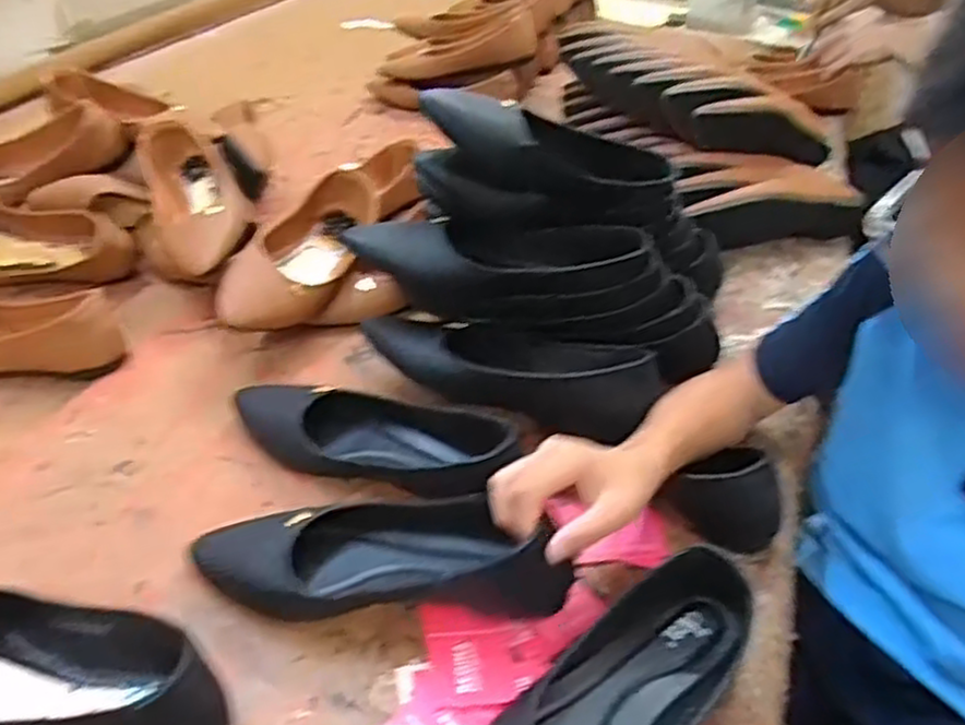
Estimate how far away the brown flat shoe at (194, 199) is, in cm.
82.3
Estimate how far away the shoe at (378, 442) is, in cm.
62.6
